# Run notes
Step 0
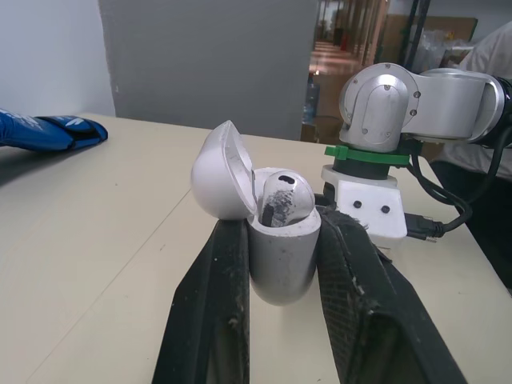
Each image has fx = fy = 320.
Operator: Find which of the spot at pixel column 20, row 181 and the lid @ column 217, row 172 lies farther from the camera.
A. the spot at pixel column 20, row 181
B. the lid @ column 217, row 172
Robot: A.
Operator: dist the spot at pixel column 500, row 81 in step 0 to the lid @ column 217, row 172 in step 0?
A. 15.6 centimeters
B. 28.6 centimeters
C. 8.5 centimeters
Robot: B.
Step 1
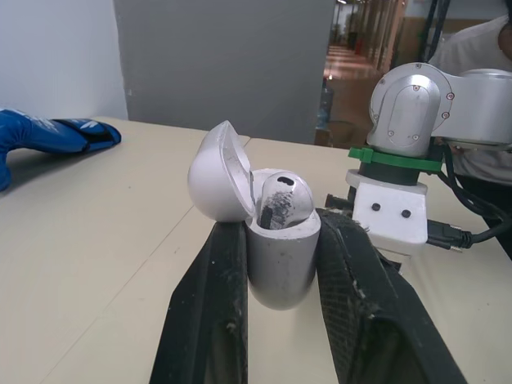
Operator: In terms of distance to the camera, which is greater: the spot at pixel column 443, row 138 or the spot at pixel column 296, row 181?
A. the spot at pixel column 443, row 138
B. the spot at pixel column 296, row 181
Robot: A.
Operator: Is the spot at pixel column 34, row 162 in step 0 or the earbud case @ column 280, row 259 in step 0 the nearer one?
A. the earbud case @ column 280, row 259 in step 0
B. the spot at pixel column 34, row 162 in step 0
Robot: A.
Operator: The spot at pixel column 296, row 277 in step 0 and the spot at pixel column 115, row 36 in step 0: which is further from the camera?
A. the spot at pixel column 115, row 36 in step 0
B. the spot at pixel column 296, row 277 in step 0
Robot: A.
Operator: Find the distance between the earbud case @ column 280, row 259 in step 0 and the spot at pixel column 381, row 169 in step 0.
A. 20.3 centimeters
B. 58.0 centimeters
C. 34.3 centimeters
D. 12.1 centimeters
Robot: A.
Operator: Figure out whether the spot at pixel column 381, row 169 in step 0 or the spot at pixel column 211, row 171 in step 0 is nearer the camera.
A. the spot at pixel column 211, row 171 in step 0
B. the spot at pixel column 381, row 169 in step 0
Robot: A.
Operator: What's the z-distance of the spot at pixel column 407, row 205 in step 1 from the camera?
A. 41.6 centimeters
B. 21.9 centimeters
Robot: B.
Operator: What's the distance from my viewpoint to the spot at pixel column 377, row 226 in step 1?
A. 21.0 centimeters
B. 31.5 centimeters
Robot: A.
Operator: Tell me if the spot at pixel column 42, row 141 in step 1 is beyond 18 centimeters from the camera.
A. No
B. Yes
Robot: B.
